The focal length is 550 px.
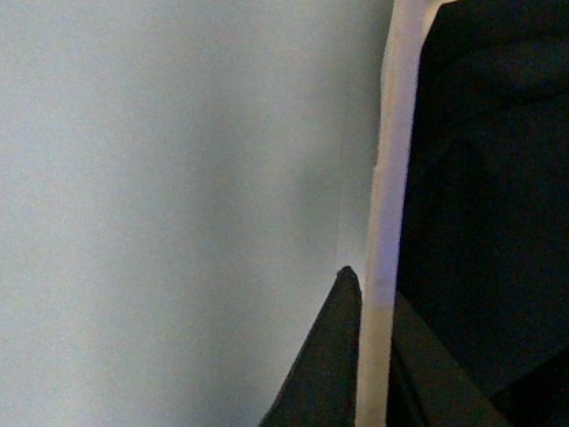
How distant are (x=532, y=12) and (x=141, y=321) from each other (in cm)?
24.8

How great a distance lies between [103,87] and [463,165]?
196 millimetres

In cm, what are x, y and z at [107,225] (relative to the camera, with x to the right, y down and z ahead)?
(-9.8, 0.7, 30.5)

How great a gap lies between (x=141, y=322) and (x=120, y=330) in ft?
0.042

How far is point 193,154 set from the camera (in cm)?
29.5

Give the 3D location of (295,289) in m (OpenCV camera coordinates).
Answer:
(0.006, 0.041, 0.294)

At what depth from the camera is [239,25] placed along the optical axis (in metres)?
0.285

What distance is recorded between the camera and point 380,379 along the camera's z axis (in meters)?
0.077

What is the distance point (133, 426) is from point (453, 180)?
222mm

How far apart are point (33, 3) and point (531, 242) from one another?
0.929 ft

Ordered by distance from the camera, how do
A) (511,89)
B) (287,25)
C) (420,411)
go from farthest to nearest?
(287,25) → (511,89) → (420,411)

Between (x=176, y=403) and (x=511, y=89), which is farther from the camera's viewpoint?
(x=176, y=403)

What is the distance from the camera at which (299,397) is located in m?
0.068

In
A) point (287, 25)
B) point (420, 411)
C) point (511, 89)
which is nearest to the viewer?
point (420, 411)

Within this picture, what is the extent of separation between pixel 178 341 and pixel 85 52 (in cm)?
16.7

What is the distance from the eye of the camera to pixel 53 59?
0.300 m

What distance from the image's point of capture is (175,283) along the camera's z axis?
30.2 cm

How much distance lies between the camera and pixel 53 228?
12.21 inches

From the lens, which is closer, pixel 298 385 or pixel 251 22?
pixel 298 385

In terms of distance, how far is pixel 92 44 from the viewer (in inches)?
11.68

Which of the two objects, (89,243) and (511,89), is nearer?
(511,89)

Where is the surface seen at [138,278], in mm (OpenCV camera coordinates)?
(-80, 36, 305)

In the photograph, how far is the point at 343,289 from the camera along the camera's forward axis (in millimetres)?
86
